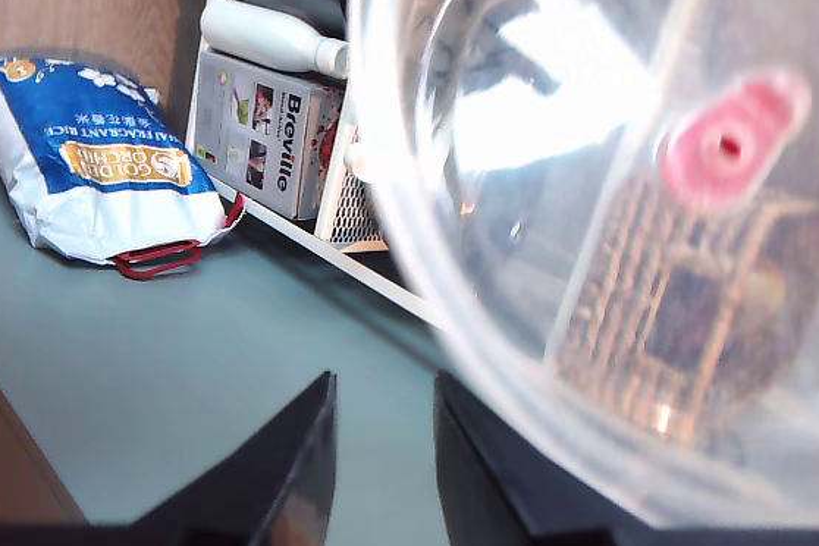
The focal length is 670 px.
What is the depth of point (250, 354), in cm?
67.3
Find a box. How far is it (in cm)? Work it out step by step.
Position in the image: (266, 124)
Endpoints: (242, 190), (276, 72)
Span in the image = √((276 - 242)² + (190 - 72)²) = 123 px
True span ≈ 17.5 cm
Depth = focal length · true span / span in the image = 670 · 17.5 / 123 = 95.3 cm
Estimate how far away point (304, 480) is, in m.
0.10
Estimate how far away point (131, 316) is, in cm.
69.3
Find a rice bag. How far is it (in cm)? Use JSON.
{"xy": [106, 187], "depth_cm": 83.6}
